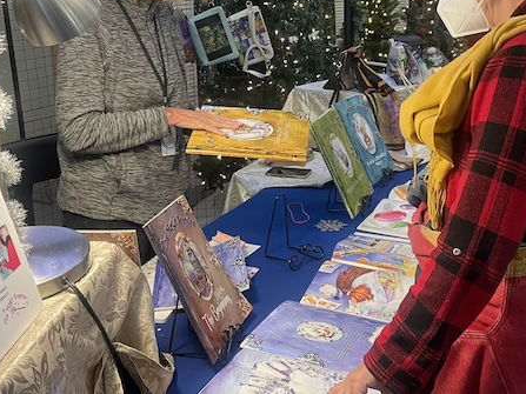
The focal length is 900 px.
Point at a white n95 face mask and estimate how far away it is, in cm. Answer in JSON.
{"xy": [464, 6], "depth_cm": 171.8}
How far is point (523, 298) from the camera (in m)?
1.449
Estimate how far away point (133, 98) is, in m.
2.148
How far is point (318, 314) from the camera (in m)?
1.817
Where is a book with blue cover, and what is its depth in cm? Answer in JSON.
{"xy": [314, 335], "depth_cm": 173.6}
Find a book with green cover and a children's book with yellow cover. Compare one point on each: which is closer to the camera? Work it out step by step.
Book with green cover: pixel (343, 161), depth ≈ 238.1 cm
Children's book with yellow cover: pixel (255, 137), depth ≈ 214.6 cm
Depths: 214.6 < 238.1
Answer: children's book with yellow cover
